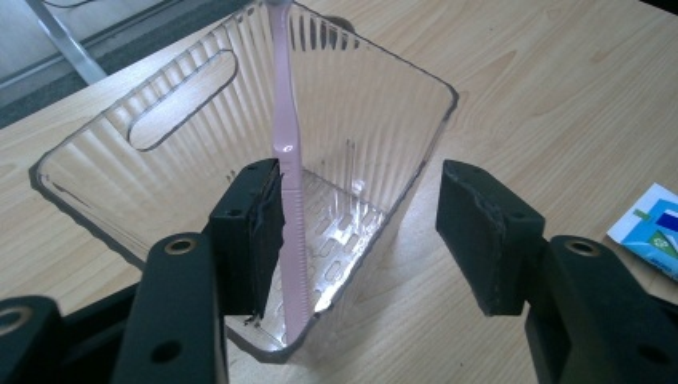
Operator: If you measured from the camera, would the toothpaste tube at (651, 232) or the container at (360, 103) be closer?
Robot: container
Operator: Is it the pink toothbrush at (285, 120) or point (549, 117) that's farther from the camera?
Robot: point (549, 117)
Operator: Taking point (438, 327) as the reference, how far behind it is point (614, 117) in depth? Use centimeters.
Robot: 7.4
Operator: What's the camera's distance to point (26, 44)? Use centimeters.
Robot: 123.0
